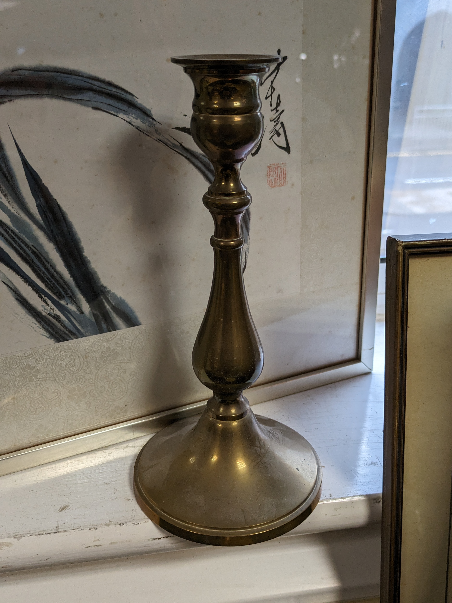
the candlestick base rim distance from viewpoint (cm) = 42.9
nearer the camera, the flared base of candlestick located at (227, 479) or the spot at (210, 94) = spot at (210, 94)
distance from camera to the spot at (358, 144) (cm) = 51.0
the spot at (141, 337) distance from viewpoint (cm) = 49.2
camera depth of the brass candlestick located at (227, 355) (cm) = 43.4
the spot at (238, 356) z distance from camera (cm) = 43.5
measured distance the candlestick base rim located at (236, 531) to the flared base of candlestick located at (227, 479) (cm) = 2.9
